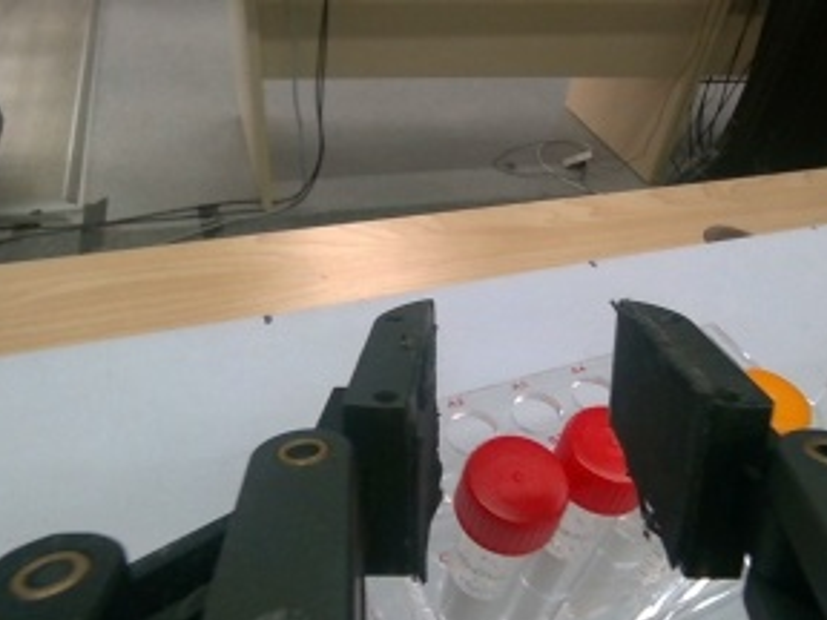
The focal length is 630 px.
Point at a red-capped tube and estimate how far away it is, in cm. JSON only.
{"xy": [512, 498], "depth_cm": 11.4}
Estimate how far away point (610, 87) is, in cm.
204.3
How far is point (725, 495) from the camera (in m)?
0.079
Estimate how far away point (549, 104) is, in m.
2.373
